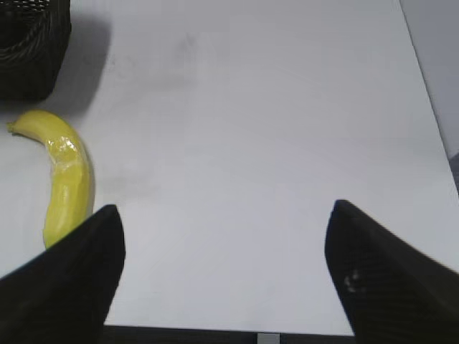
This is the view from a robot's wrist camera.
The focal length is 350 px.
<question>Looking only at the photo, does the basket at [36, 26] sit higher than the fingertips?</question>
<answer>Yes</answer>
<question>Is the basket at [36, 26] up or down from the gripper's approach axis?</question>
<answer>Up</answer>
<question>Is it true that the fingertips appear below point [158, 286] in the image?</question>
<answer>No</answer>
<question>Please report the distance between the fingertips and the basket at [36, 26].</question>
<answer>About 36.2 cm</answer>
